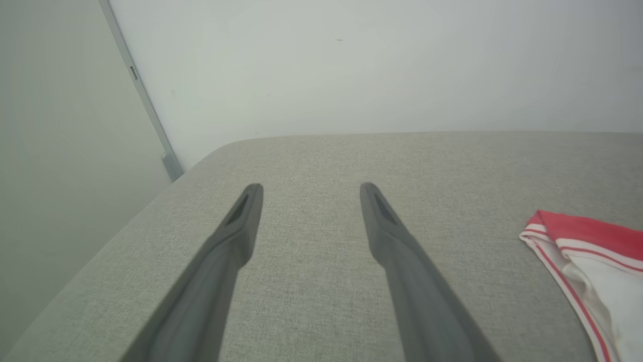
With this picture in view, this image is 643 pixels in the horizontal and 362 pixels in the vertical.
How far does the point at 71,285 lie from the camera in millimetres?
264

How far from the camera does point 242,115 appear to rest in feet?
2.478

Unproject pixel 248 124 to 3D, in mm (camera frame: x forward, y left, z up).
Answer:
(771, 227, 150)

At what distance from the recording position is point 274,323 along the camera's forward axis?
0.196 meters

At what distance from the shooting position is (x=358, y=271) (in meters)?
0.222

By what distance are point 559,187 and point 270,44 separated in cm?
63.8

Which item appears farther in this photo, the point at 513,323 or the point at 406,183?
the point at 406,183

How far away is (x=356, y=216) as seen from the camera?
27.7 cm

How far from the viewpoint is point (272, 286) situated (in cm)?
22.1

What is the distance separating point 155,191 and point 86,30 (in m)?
0.487

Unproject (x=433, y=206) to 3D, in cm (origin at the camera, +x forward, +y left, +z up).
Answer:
(27.5, -12.8, -3.8)

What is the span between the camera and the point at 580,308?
16.9 centimetres

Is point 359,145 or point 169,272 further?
point 359,145

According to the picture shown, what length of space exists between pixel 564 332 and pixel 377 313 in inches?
5.23

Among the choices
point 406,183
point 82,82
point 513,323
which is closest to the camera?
point 513,323

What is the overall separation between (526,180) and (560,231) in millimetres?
108

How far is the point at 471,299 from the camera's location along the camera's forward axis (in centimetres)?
18.9

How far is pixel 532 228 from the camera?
220mm

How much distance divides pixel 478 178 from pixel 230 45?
0.649 meters

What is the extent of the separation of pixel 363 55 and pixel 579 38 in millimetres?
464

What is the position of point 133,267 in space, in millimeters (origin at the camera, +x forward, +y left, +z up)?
(265, 208, -106)

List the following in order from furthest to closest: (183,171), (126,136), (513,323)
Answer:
(183,171), (126,136), (513,323)

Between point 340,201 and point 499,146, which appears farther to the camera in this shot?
point 499,146
